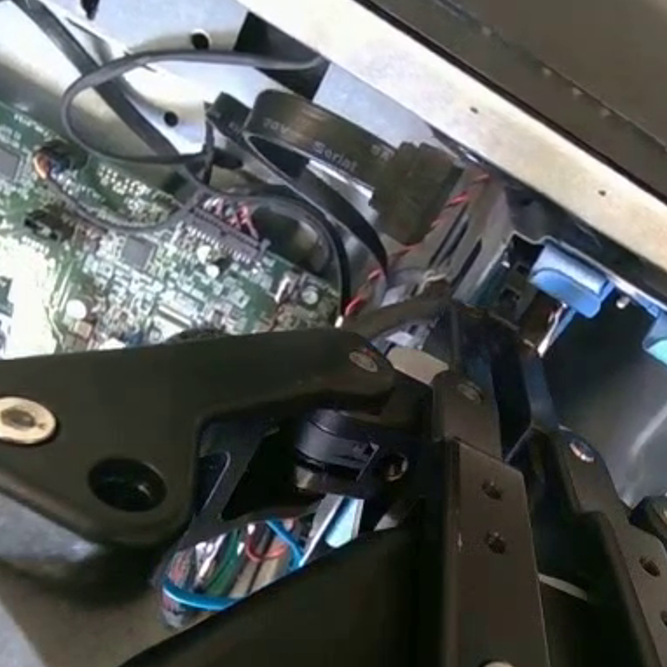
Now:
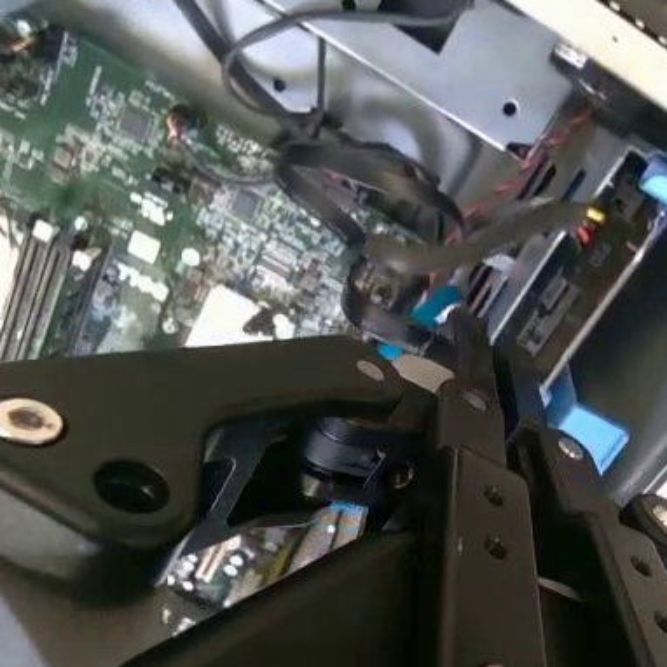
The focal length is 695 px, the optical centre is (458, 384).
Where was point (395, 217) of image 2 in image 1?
[304, 265]
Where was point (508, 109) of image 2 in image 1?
hidden
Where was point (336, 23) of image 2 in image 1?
[189, 64]
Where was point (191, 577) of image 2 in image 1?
hidden
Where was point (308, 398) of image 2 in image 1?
on the gripper
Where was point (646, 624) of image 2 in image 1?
on the gripper
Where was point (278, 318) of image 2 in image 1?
hidden
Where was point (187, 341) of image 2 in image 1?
hidden
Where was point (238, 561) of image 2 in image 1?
hidden
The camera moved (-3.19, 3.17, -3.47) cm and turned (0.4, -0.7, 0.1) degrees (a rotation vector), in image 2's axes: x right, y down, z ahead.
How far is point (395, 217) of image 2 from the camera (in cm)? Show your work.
Match in image 1: (304, 265)
Lens distortion: small
Corrected for the turn = (304, 265) rotated by (-0.4, 0.7, -0.1) degrees = (313, 271)
Shift in x = 313 - 395 = -82 px
Pixels from centre = 313 - 458 = -145 px
Depth = (focal length * move right - pixels from centre * move ahead) / shift = (695 * (-3.19) - (-145) * (-3.47)) / (-82) = (-2217.05 - 503.15) / (-82) = -2720.2 / (-82) = 33.2 cm
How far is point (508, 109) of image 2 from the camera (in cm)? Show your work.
Match in image 1: hidden, so can't triangulate
Depth by eye ~ 23.3 cm
